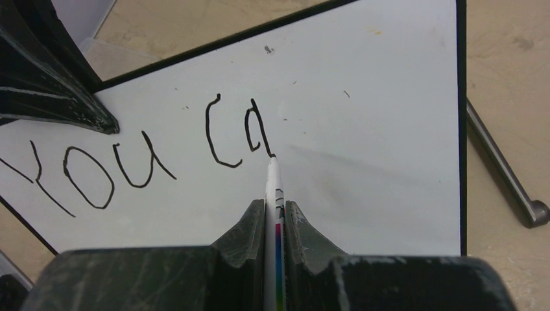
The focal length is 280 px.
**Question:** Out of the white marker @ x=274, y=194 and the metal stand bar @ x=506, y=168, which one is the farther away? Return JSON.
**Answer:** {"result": "metal stand bar"}

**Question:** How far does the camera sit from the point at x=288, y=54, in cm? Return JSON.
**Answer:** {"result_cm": 19.0}

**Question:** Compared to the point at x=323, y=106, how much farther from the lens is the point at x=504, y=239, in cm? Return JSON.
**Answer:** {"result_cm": 9.9}

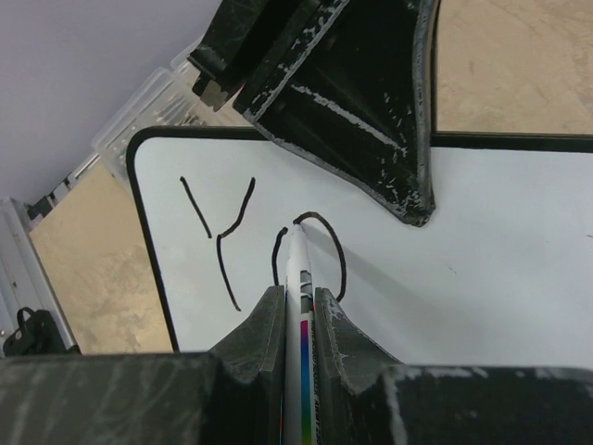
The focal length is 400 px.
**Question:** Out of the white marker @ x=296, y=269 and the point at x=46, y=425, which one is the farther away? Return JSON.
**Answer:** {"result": "white marker @ x=296, y=269"}

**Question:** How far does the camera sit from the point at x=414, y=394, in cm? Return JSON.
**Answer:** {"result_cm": 3.2}

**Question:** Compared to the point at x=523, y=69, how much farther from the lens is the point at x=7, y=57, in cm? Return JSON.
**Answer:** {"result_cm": 8.9}

